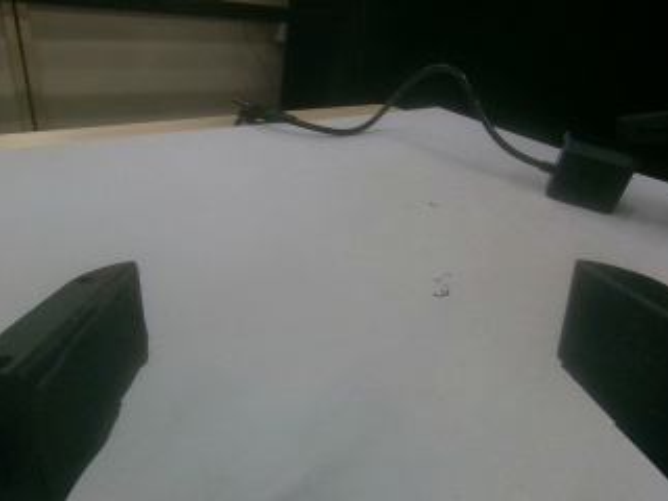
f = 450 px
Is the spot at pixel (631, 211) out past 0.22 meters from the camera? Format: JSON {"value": true}
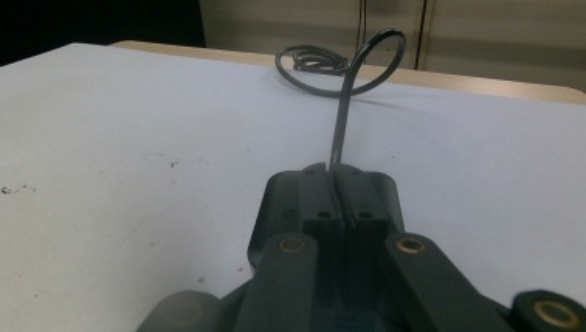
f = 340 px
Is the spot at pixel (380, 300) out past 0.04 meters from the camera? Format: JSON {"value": true}
